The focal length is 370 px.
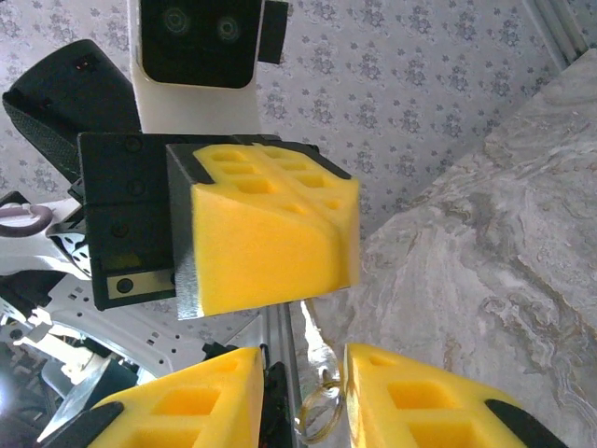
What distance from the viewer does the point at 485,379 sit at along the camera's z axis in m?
0.347

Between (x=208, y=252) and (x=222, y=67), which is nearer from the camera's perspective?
(x=208, y=252)

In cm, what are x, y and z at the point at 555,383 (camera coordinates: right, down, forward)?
(21.5, 13.3, 30.3)

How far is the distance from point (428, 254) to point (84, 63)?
0.482m

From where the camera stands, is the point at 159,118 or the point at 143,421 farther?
the point at 159,118

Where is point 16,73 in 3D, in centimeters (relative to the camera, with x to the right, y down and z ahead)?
(-46.2, -24.6, 58.8)

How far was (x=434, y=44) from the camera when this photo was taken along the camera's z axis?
2.152 ft

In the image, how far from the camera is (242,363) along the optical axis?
7.9 cm

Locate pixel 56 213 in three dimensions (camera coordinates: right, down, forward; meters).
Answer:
(-0.204, -0.009, 0.303)

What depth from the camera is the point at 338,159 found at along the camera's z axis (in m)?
0.713

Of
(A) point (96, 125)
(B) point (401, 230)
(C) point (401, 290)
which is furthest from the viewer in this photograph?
(B) point (401, 230)

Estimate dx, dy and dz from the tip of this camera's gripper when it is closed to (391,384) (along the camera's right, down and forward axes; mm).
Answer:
(17, -4, -23)

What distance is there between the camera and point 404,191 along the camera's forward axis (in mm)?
750

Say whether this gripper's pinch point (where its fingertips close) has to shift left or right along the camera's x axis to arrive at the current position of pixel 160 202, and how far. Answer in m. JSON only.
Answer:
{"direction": "left", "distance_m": 0.053}

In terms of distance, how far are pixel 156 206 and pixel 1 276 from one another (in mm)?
368

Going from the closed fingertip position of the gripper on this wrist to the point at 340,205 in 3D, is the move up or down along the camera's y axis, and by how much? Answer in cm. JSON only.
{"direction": "up", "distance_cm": 4.0}

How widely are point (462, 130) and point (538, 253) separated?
387 millimetres

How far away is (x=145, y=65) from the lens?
12.8cm

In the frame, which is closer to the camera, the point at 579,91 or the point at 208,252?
the point at 208,252

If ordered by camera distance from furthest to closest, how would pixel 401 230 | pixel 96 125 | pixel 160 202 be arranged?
1. pixel 401 230
2. pixel 96 125
3. pixel 160 202

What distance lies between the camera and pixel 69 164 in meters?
0.209

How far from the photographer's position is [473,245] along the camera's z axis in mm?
485

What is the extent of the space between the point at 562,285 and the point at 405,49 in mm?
484

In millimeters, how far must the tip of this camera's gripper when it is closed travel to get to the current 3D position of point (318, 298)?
588

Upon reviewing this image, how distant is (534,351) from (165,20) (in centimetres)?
38.5

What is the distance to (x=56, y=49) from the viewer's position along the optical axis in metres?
0.583

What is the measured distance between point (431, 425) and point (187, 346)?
44.0 centimetres
